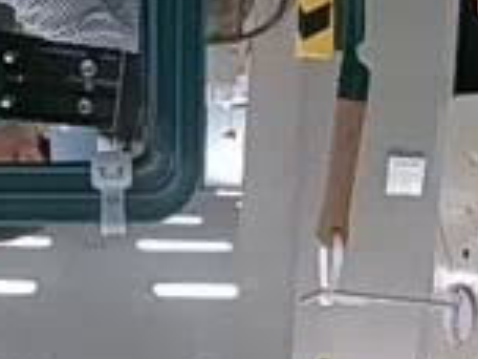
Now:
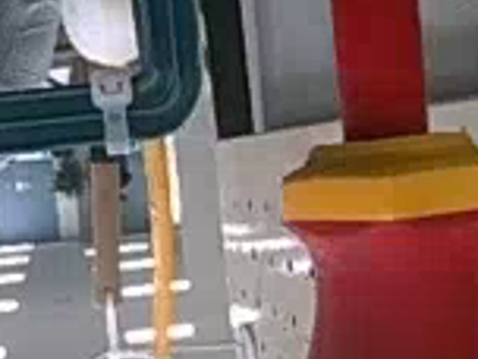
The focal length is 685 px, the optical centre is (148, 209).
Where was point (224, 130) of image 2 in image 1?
[462, 85]
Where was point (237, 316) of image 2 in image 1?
[445, 277]
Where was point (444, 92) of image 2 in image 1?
out of view
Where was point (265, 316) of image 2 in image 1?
out of view
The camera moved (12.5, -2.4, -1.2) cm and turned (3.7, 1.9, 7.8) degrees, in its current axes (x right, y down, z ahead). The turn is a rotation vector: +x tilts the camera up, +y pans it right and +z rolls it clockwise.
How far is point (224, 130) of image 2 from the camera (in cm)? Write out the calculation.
Match in image 1: (462, 85)
Lens distortion: small
Corrected for the turn = (462, 85) rotated by (-3.7, -1.9, -7.8) degrees = (415, 93)
Parallax in x = 415 − 224 = 191 px
Pixels from centre = 415 − 148 = 267 px
Depth = (focal length × move right − pixels from centre × move ahead) / parallax = (685 × 12.5 − 267 × (-1.2)) / 191 = (8562.5 − (-320.4)) / 191 = 8882.9 / 191 = 46.5 cm
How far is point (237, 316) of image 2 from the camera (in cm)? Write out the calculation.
Match in image 1: (445, 277)
Lens distortion: small
Corrected for the turn = (445, 277) rotated by (-3.7, -1.9, -7.8) degrees = (430, 281)
Parallax in x = 430 − 237 = 193 px
Pixels from centre = 430 − 148 = 282 px
Depth = (focal length × move right − pixels from centre × move ahead) / parallax = (685 × 12.5 − 282 × (-1.2)) / 193 = (8562.5 − (-338.4)) / 193 = 8900.9 / 193 = 46.1 cm
